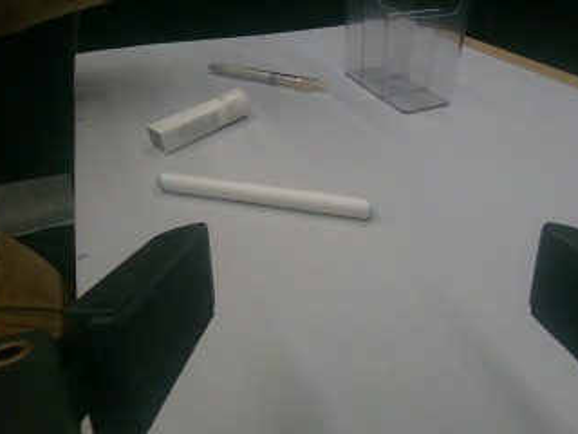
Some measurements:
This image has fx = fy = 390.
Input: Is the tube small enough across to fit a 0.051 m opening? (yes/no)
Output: Yes
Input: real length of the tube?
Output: I'd say 0.091 m.
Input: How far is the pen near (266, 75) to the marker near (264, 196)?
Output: 0.227 m or so.
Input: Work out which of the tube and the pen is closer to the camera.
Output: The tube is closer to the camera.
